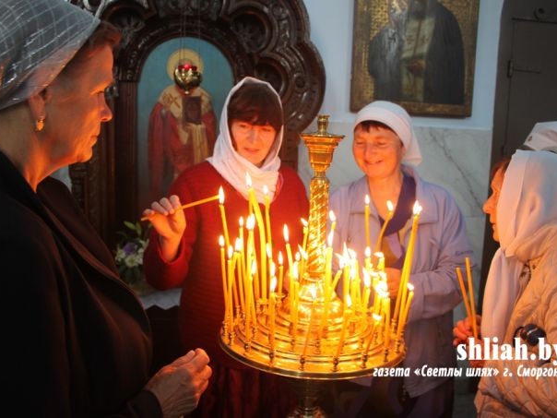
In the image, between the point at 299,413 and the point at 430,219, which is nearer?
the point at 299,413

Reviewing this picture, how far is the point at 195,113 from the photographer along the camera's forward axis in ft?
10.3

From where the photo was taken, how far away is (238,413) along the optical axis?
204cm

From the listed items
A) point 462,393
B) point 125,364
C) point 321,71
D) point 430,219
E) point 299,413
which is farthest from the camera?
point 462,393

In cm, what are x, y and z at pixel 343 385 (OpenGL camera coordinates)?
(34, -93, -252)

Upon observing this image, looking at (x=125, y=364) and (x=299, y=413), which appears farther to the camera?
(x=299, y=413)

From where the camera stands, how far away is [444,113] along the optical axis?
11.4 ft

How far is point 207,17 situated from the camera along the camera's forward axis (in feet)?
9.84

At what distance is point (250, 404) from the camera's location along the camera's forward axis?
6.73 feet

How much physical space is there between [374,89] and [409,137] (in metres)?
1.15

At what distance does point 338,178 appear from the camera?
3.42 m

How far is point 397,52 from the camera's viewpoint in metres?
3.34

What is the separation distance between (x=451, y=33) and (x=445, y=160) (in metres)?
0.90

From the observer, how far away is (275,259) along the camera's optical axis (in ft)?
6.91

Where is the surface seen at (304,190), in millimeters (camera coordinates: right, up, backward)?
(126, 89, -2292)

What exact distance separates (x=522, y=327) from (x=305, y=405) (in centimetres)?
76

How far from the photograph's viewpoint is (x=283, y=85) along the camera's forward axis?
302 cm

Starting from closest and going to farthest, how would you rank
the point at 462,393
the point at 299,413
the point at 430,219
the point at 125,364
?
1. the point at 125,364
2. the point at 299,413
3. the point at 430,219
4. the point at 462,393

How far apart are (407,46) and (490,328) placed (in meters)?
2.26

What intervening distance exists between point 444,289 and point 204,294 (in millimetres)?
1078

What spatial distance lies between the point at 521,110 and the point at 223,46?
2.33 metres

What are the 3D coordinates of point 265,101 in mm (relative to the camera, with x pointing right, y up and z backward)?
(-58, 463, -2058)
